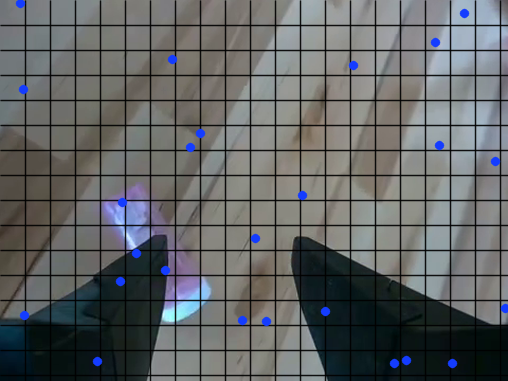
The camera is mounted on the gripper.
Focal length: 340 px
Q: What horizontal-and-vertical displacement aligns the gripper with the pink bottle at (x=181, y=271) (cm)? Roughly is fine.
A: 2 cm left, 4 cm down
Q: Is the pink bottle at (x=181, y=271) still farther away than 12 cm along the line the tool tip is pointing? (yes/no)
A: No
